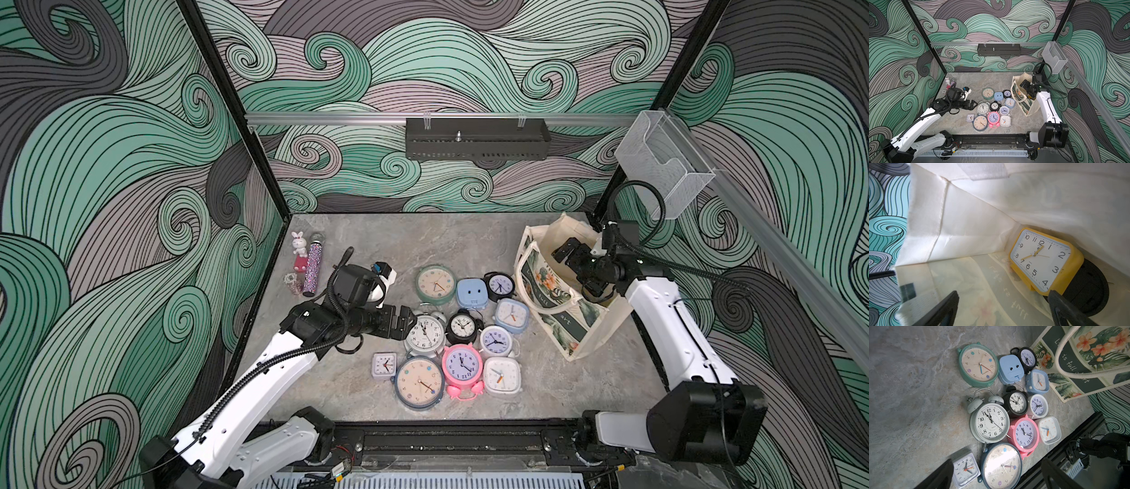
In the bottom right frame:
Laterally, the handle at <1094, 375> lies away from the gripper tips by 29.4 centimeters right.
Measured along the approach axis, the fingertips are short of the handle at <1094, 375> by 22.8 centimeters.
